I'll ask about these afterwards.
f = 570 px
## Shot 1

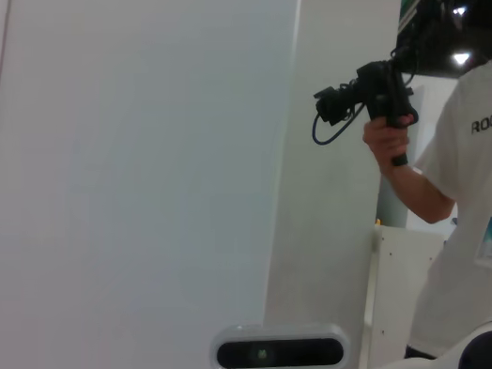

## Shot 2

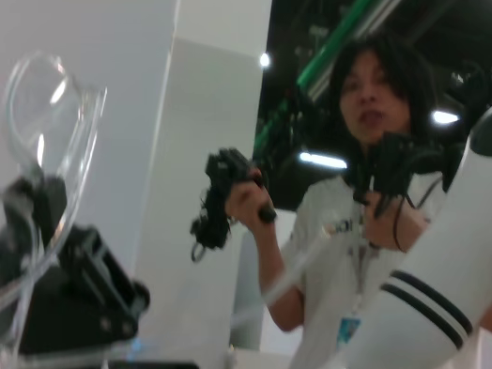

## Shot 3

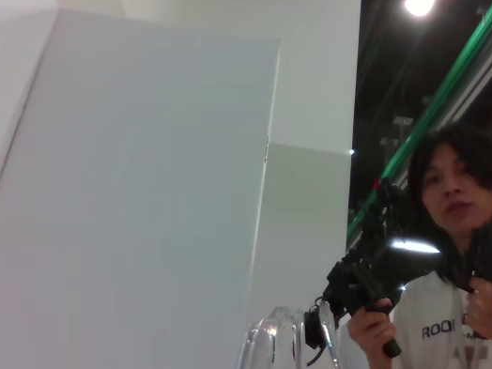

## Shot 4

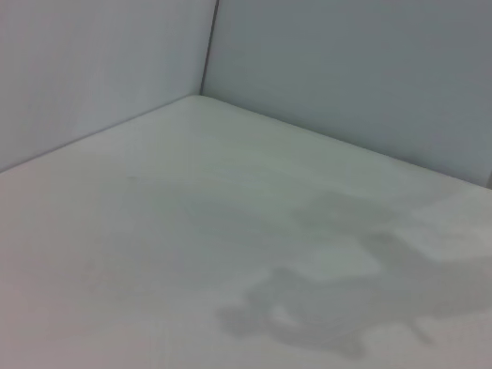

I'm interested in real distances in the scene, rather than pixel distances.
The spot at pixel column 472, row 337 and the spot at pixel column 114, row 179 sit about 30 cm from each other.
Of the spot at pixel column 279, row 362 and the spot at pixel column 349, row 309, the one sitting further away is the spot at pixel column 349, row 309.
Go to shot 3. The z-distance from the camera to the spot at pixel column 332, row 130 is 211 cm.
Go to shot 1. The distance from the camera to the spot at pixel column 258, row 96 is 79 cm.
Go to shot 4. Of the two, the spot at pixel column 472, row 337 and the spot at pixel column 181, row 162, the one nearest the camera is the spot at pixel column 472, row 337.
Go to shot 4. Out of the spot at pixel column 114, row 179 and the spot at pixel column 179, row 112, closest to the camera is the spot at pixel column 114, row 179.
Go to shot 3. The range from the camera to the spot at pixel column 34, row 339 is 77 cm.
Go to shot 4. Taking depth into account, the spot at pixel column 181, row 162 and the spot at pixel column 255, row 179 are 7 cm apart.
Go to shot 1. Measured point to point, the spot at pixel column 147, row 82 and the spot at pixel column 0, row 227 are 28 cm apart.
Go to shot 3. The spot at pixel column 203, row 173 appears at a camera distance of 89 cm.
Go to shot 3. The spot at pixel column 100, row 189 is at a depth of 86 cm.
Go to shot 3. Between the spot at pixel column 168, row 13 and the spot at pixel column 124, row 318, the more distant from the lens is the spot at pixel column 168, row 13.
